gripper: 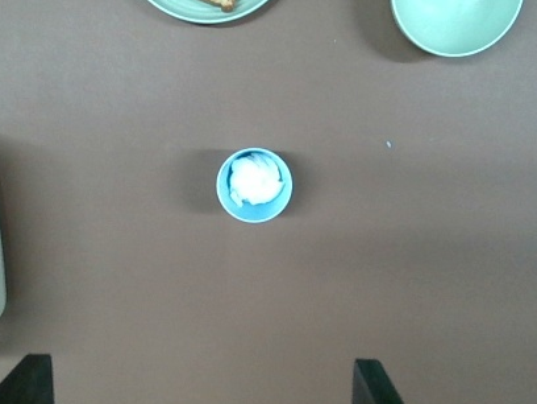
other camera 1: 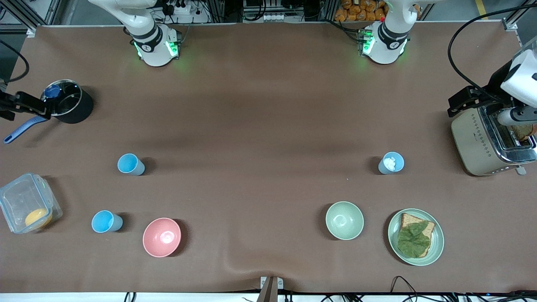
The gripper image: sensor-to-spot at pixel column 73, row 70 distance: 57.5 cm
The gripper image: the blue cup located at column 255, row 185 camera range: 57.9 cm
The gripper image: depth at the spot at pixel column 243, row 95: 58.8 cm
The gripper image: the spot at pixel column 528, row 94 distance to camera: 59.9 cm
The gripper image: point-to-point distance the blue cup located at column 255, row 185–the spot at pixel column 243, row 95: 10.5 cm
